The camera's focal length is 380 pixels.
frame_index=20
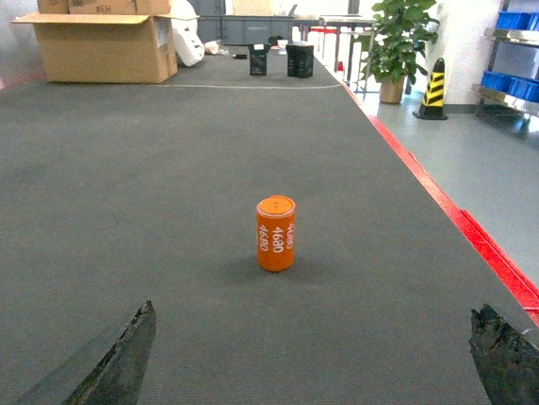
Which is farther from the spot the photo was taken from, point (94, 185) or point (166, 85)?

Point (166, 85)

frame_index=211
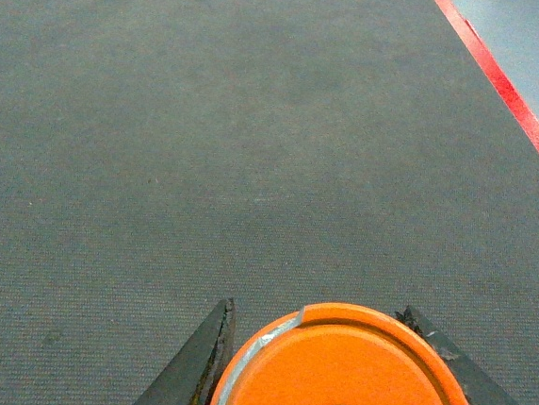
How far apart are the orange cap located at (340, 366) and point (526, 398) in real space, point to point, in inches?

8.6 inches

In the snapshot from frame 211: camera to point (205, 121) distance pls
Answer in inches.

14.1 inches

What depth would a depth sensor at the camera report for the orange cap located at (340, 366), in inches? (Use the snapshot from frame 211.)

2.6 inches

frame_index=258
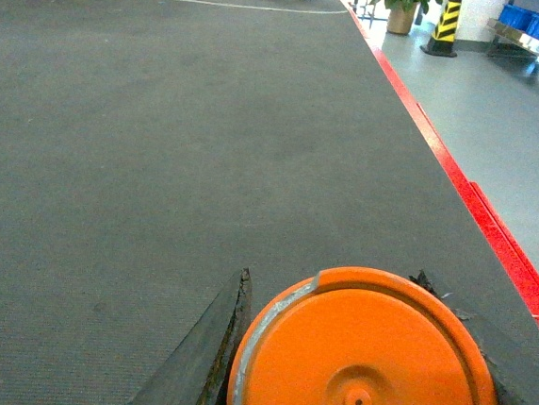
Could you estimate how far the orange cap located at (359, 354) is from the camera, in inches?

2.5 inches

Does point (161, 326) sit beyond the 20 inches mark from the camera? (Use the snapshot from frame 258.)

No

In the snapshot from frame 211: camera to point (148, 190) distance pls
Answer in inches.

11.9 inches

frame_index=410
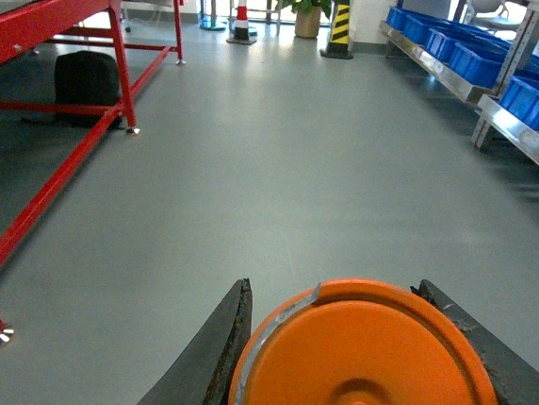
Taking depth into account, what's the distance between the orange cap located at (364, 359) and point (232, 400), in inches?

1.1 inches

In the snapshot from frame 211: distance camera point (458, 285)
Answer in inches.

10.2 inches

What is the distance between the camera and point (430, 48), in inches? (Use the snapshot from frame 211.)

18.6 inches

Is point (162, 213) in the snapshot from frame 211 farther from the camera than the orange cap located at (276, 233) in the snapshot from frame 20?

No

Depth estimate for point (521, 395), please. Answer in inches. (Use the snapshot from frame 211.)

8.5 inches

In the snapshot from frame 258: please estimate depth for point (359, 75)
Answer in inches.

33.1 inches

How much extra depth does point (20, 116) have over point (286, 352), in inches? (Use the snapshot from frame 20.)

29.4 inches

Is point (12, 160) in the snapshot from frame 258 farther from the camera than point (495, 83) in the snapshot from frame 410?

No

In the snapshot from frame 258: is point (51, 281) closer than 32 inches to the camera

Yes

